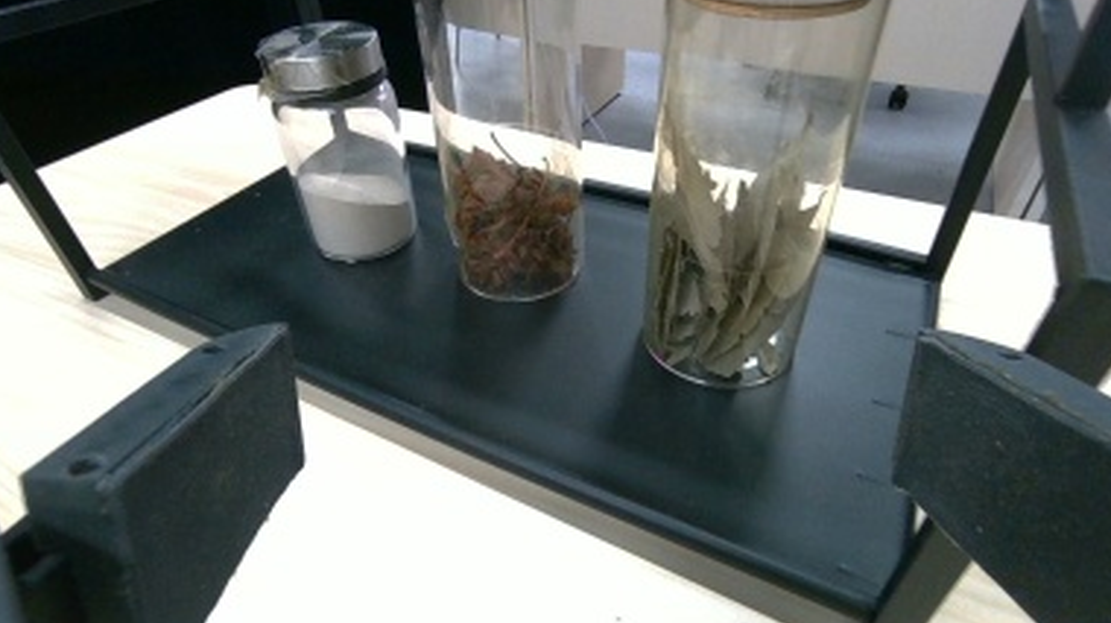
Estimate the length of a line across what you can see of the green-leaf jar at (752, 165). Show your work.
Actual size ≈ 6.1 cm
Edge pixels: (656, 158), (843, 173)
Size in the image = √((843 − 656)² + (173 − 158)²) = 188 px
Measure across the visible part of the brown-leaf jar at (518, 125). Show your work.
Actual size ≈ 6.2 cm
Edge pixels: (434, 128), (580, 123)
Size in the image = √((580 − 434)² + (128 − 123)²) = 146 px
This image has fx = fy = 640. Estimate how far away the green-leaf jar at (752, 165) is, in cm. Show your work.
Depth = focal length × actual size / size in the image = 640 × 6.1 / 188 = 20.8 cm
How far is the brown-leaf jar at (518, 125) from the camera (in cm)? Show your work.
Depth = focal length × actual size / size in the image = 640 × 6.2 / 146 = 27.2 cm
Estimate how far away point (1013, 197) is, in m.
1.412
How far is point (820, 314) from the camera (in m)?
0.292
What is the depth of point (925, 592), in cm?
15.7
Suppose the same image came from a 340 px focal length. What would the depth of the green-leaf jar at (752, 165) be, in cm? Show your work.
Depth = focal length × actual size / size in the image = 340 × 6.1 / 188 = 11.0 cm
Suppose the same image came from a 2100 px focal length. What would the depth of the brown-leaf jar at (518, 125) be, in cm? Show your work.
Depth = focal length × actual size / size in the image = 2100 × 6.2 / 146 = 89.2 cm
